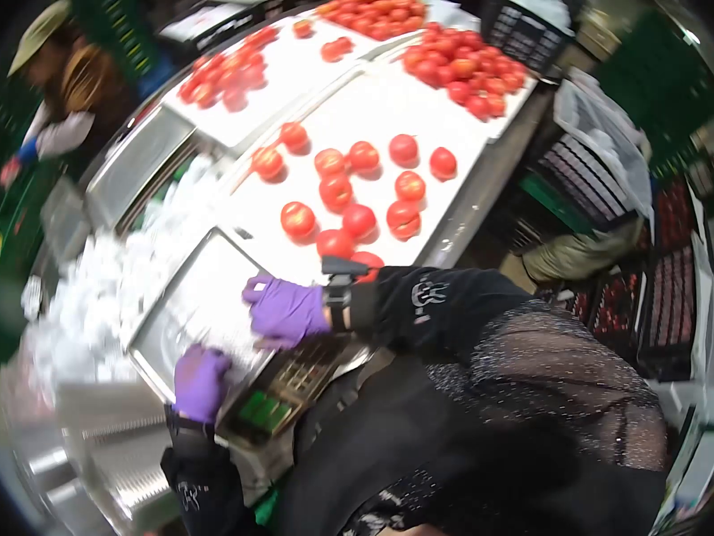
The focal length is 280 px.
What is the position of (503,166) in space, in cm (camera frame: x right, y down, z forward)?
(40.6, -28.5, 65.2)

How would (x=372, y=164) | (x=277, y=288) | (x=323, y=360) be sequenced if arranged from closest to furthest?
(x=277, y=288) → (x=323, y=360) → (x=372, y=164)

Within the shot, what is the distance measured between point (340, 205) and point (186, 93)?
1.901 feet

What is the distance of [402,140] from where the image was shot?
0.56 metres

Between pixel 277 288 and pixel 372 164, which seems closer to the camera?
pixel 277 288

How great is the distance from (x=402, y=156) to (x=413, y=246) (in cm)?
20.7

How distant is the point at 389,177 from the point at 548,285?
1.23 meters

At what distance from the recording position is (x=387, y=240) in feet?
1.81

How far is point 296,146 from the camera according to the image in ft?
1.82

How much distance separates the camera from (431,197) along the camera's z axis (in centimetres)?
57.8

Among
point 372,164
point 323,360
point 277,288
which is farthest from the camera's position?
point 372,164

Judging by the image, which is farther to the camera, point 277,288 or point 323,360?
point 323,360

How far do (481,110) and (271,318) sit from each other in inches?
29.47

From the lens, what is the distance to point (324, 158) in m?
0.54

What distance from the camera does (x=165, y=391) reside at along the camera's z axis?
0.38 meters

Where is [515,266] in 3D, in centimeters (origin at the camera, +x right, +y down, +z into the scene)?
(92.3, -1.2, 141.9)

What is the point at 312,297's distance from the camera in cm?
35.4

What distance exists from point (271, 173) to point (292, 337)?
36.3cm

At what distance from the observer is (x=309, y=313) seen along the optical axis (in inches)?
13.66

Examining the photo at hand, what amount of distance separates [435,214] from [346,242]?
0.670 feet

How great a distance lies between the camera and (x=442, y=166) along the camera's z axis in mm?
554

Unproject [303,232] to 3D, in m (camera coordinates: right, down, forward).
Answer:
(-0.101, -0.068, 0.513)
